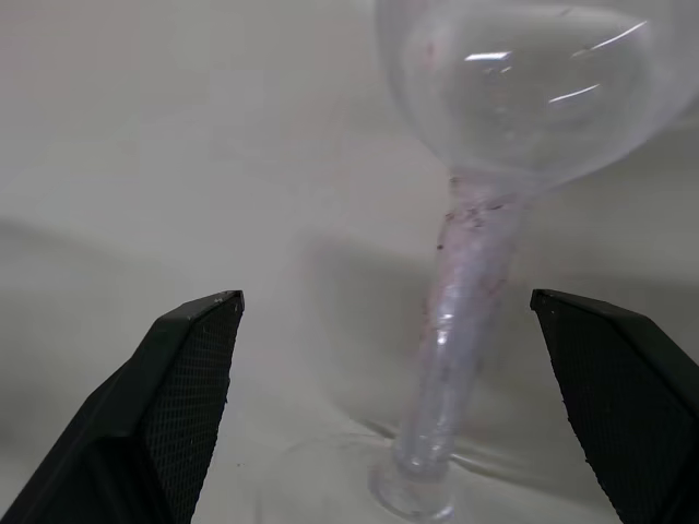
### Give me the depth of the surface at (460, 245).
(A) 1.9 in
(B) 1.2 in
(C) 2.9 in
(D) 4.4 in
(D)

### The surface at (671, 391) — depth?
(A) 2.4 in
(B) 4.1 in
(A)

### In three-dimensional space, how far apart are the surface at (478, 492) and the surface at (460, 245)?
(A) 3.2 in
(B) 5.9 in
(A)

